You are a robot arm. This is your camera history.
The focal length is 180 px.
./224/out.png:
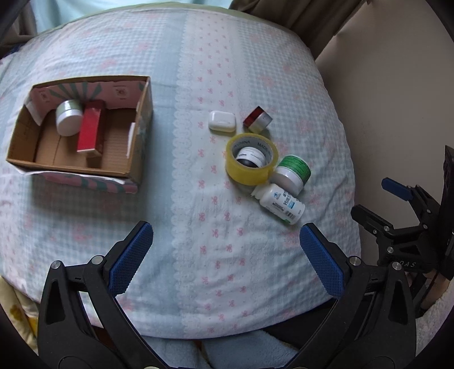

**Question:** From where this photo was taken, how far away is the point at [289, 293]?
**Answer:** 0.306 m

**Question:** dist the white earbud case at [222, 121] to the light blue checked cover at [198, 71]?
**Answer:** 0.157 m

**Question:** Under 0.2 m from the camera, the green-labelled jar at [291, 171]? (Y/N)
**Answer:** N

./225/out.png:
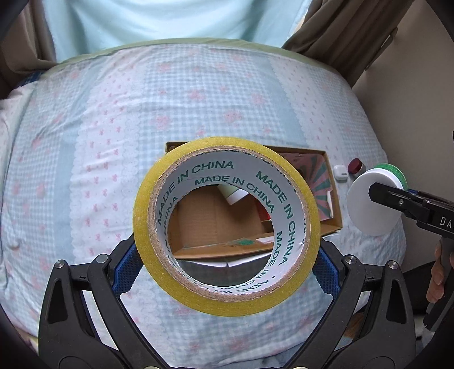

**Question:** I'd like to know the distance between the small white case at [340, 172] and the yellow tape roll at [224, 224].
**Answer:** 0.360 m

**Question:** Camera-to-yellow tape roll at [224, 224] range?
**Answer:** 0.333 m

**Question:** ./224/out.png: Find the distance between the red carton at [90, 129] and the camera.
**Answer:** 0.243 m

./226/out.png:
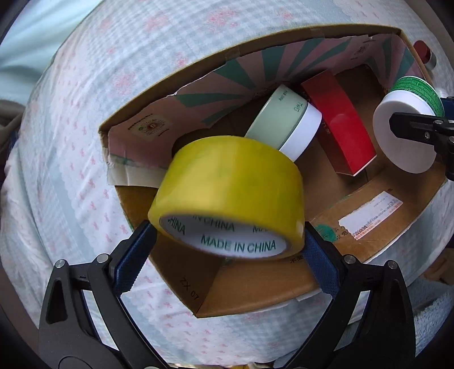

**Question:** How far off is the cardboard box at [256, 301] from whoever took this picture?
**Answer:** 0.106 m

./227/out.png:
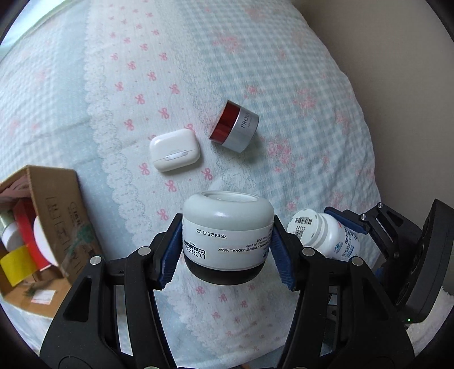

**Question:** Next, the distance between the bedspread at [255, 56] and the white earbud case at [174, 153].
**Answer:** 0.205 m

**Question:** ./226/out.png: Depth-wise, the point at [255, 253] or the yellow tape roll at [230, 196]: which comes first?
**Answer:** the yellow tape roll at [230, 196]

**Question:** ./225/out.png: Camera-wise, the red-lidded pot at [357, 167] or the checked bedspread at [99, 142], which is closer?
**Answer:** the checked bedspread

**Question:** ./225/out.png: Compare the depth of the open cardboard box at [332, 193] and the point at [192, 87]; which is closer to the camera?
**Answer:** the open cardboard box at [332, 193]

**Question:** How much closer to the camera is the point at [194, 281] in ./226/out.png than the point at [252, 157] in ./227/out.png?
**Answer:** 0.104 m

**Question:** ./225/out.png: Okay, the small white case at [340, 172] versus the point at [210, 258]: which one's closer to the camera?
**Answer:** the point at [210, 258]

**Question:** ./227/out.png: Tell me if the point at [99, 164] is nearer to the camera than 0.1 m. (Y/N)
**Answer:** N

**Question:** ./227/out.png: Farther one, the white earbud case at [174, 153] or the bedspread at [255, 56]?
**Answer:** the bedspread

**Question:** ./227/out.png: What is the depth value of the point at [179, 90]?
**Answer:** 0.210 m

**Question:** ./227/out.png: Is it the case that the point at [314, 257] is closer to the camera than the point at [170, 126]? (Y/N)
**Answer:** Y

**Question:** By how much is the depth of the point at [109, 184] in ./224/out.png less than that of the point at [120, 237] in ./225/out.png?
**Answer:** 0.039 m

